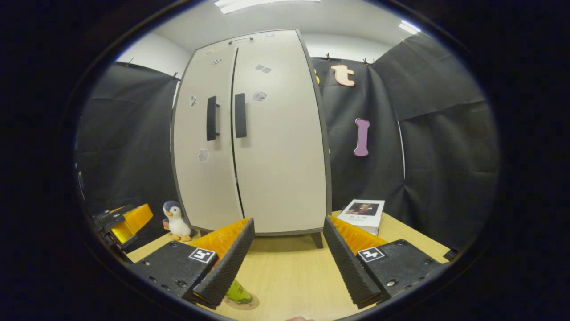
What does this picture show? A fisheye view from a gripper shows a pale two-door cabinet on a light wooden surface, with a penguin toy and a white box nearby and dark sheeting behind.
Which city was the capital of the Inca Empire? Cusco
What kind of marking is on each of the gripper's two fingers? Each has a small square black-and-white marker on it.
If I drew a straight line from the surface at (380, 104) to the wooden table near (285, 272), how long would it be? (in millimetres) Roughly is fine. Leave out the unit. 1271
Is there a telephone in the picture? No, there is no telephone in view.
What distance is the cabinet near (267, 142) from the camera at? (in millimetres) Roughly is fine. Leave out the unit. 381
